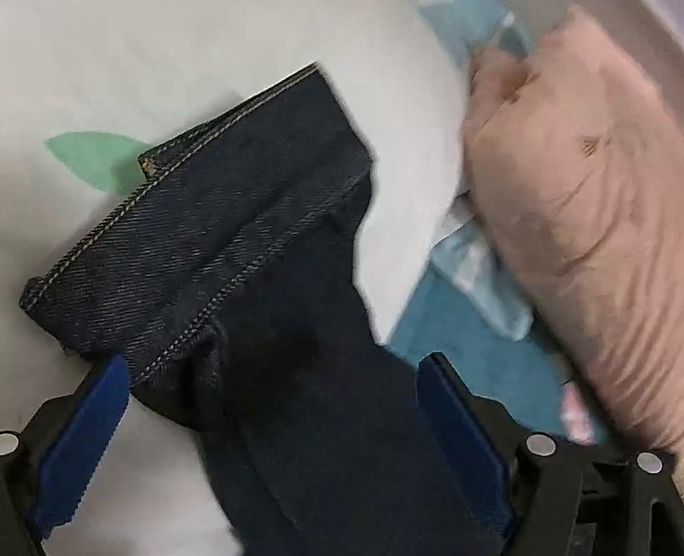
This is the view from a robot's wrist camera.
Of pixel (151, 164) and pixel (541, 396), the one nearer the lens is pixel (151, 164).
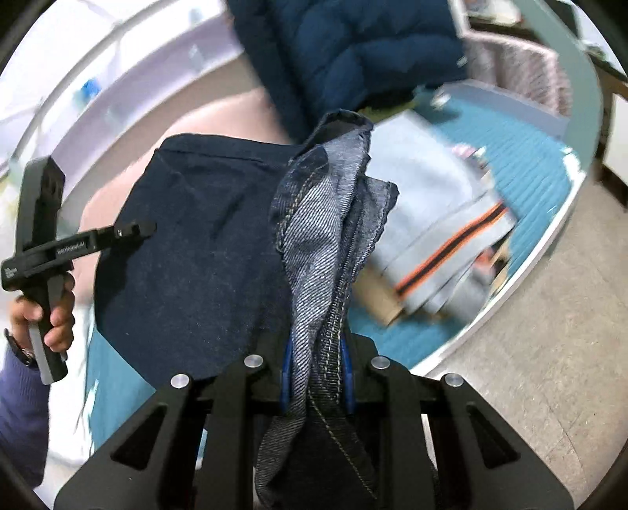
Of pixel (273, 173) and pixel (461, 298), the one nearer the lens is pixel (273, 173).
